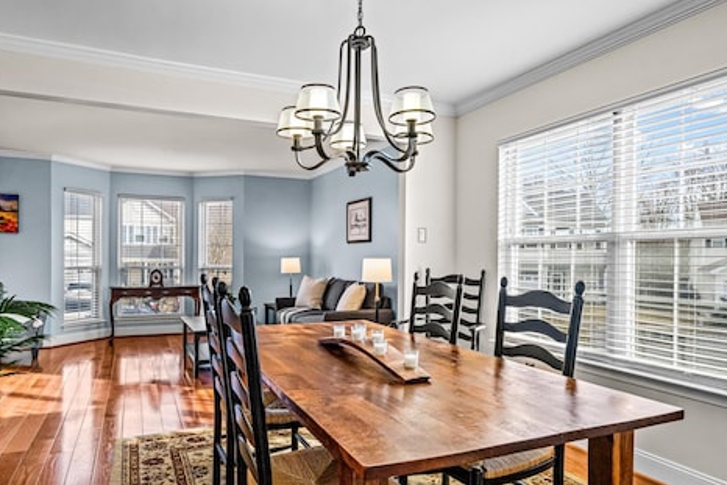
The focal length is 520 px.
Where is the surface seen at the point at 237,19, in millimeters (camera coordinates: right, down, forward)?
(-675, -1190, 2831)

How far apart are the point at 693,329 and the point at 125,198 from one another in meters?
7.13

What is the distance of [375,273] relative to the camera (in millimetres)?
5100

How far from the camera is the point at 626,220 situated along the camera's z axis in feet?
9.70

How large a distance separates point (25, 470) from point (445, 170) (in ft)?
11.5

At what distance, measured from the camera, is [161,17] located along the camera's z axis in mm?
2806

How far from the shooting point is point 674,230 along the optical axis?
2.69 meters

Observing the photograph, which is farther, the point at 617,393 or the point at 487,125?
the point at 487,125

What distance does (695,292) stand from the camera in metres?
2.59

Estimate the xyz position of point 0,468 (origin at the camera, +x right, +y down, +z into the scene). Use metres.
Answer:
(-1.93, 1.21, 2.66)

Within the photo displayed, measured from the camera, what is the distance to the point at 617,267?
301cm

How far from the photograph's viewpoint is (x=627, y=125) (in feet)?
9.77

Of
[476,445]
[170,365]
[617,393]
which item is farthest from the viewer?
[170,365]

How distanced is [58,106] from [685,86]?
4616mm

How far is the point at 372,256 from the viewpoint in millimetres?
6047

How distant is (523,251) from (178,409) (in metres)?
2.78

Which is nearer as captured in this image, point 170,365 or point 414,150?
point 414,150

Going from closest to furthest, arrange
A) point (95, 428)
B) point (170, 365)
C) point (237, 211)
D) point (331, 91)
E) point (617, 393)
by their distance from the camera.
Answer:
1. point (617, 393)
2. point (331, 91)
3. point (95, 428)
4. point (170, 365)
5. point (237, 211)

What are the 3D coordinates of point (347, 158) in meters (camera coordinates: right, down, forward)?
(-0.08, -0.40, 2.48)

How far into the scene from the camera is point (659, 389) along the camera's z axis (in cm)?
270

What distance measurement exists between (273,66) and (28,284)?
4.83 metres

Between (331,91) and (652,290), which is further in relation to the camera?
(652,290)

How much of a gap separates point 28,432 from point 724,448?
392 cm
